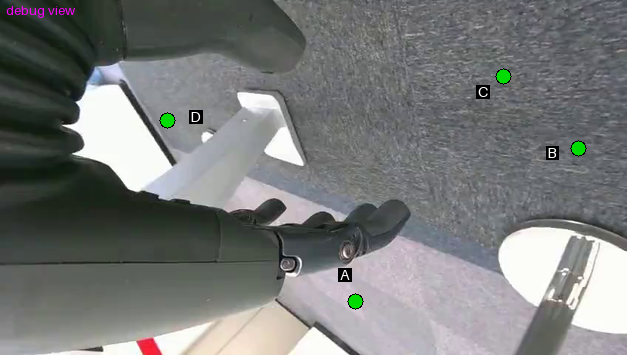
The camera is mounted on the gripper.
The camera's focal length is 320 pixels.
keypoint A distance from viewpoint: 172 cm.
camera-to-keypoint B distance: 56 cm.
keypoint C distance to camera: 57 cm.
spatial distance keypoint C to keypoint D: 201 cm.
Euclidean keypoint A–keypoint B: 138 cm.
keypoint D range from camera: 209 cm.
